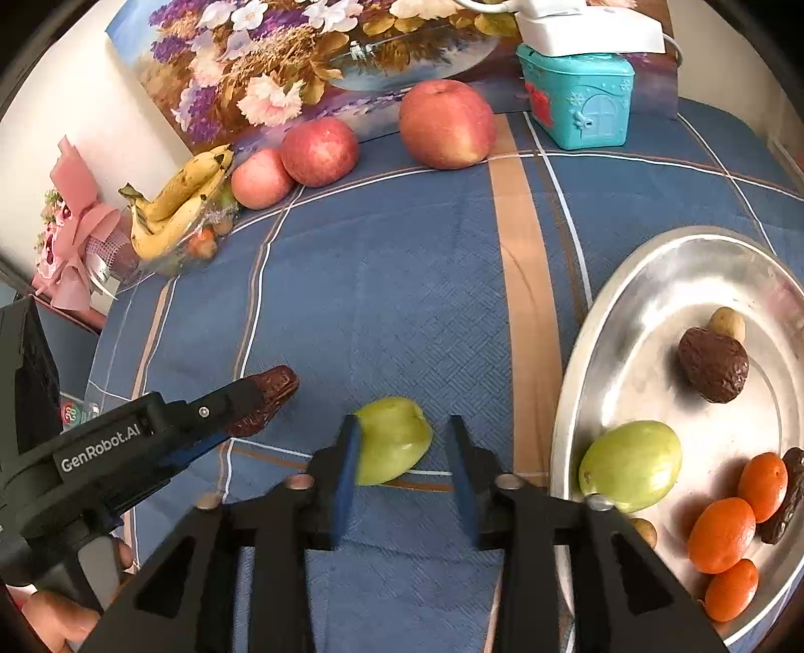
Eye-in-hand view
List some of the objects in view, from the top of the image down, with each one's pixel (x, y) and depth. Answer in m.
1. red apple: [444, 124]; 0.168 m
2. red apple: [318, 152]; 0.222 m
3. yellow banana: [202, 167]; 0.228 m
4. red apple: [263, 180]; 0.253 m
5. orange cherry tomato: [203, 245]; 0.279 m
6. yellow banana: [148, 246]; 0.276 m
7. green jujube fruit: [396, 433]; 0.108 m
8. green jujube fruit: [635, 464]; 0.081 m

